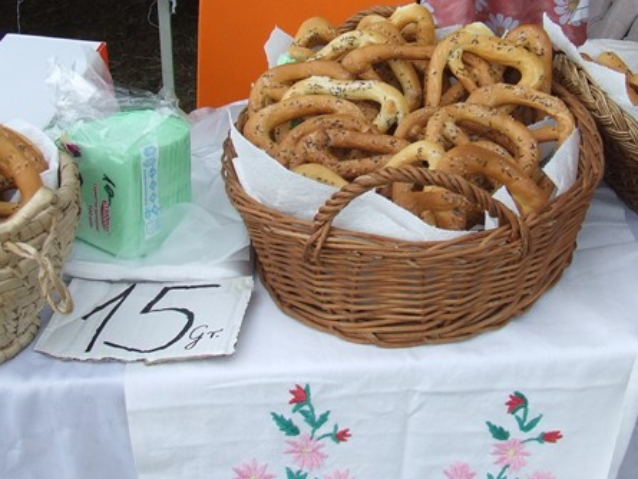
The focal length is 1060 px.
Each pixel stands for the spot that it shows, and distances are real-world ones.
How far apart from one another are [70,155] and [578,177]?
669 millimetres

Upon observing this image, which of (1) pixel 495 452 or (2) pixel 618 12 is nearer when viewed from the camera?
(1) pixel 495 452

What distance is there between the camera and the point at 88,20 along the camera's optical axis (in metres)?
4.95

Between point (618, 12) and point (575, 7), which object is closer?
point (618, 12)

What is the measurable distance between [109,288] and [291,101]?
0.36 metres

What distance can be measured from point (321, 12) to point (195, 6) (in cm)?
276

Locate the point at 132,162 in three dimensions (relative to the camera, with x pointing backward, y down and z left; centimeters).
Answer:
(-141, -10, 25)

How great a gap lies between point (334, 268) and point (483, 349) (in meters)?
0.22

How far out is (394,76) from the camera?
5.23ft

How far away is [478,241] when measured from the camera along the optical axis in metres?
1.24

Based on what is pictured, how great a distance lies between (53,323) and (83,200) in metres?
0.18

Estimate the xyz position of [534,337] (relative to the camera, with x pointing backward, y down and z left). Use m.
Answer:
(-1.36, 0.13, -0.28)

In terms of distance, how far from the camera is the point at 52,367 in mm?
1357

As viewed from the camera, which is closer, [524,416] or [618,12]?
[524,416]

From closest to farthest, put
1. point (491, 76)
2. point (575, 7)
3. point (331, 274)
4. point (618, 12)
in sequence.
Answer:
point (331, 274) → point (491, 76) → point (618, 12) → point (575, 7)

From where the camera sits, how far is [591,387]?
4.42 ft

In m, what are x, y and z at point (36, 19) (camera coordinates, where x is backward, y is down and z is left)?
(-5.00, -1.04, 1.33)

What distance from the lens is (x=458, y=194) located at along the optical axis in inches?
49.7

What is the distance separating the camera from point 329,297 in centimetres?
133

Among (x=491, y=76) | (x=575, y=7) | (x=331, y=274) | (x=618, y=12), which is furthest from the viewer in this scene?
(x=575, y=7)

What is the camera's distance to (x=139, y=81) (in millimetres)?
4366

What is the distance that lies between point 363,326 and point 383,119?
308 millimetres

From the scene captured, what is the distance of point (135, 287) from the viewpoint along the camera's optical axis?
146cm
